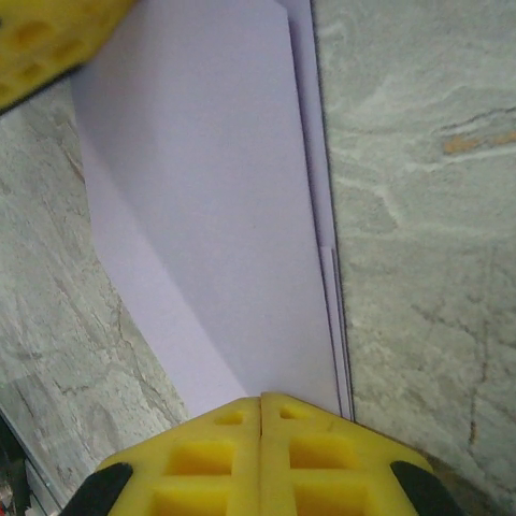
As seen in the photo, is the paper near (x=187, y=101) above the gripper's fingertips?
Yes
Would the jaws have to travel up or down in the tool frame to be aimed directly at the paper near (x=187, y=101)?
Up
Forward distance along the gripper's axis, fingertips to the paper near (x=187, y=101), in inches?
Approx. 1.4 in
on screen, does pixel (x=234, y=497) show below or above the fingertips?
Below
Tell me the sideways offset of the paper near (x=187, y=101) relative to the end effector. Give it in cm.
Left 1.7 cm
